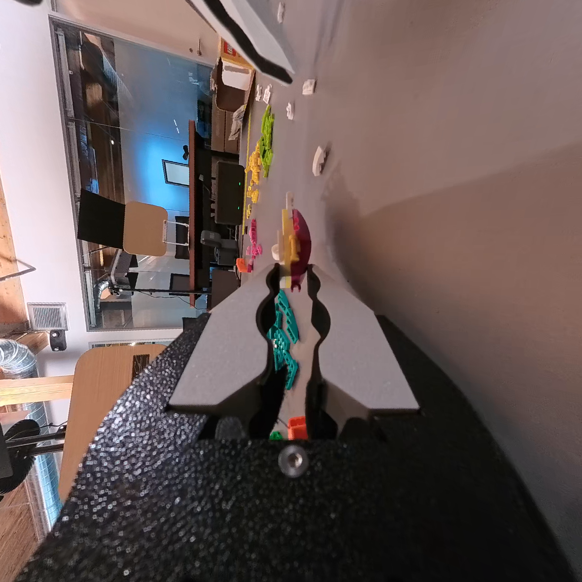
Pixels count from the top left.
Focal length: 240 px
Prompt: Hey, which is nearer the camera, point <157, 173> or point <344, 327>?
Response: point <344, 327>

Prompt: depth of point <59, 355>
Answer in feet. Roughly is fine.
Response: about 11 feet

Prompt: Q: distance between point <15, 506> and point <157, 173>? Answer in feet. Roughly is fine.
Response: about 17 feet

Prompt: Range to point <49, 409>? Answer in feet. Roughly is fine.
Response: about 12 feet

Prompt: What's the 3D distance point <49, 409> to point <344, 327>? Answer in feet. Roughly is fine.
Response: about 17 feet

Prompt: Need the farther of point <492, 111> and point <74, 268> from the camera.
Response: point <74, 268>

